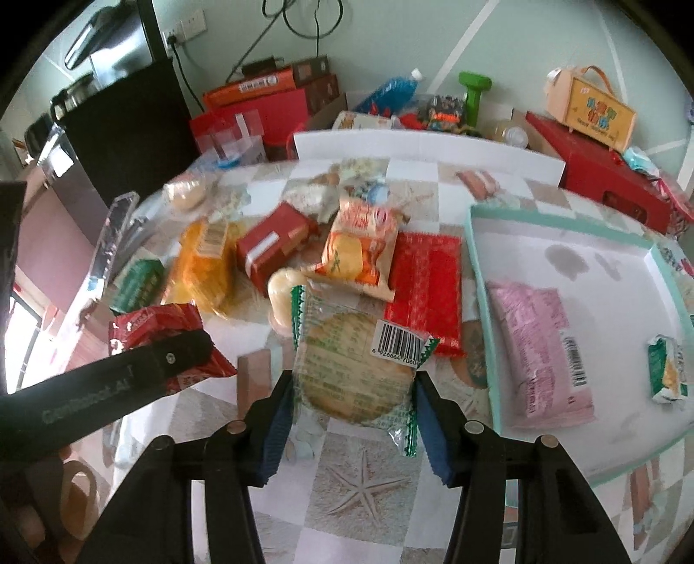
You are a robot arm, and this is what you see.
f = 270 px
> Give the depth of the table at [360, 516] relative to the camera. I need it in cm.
The camera sees the table at [360, 516] at a depth of 12.1 centimeters.
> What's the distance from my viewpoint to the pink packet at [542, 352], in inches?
From the viewpoint of this photo, the pink packet at [542, 352] is 4.9 inches away.
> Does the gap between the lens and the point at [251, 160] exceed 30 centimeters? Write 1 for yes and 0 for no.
1
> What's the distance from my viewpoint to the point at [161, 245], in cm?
The distance from the camera to the point at [161, 245] is 28.5 centimeters.
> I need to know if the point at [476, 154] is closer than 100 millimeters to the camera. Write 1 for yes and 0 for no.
0
